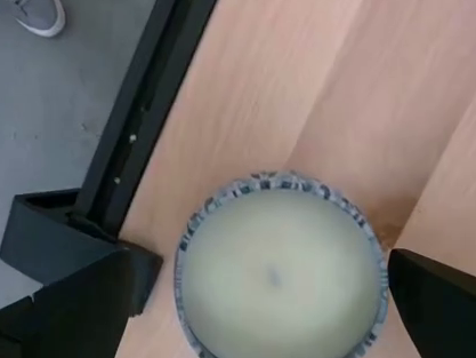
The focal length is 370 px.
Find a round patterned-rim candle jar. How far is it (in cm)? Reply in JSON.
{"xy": [281, 285], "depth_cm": 10.4}
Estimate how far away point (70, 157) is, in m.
1.011
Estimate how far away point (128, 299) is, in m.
0.101
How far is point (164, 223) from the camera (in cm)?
13.7
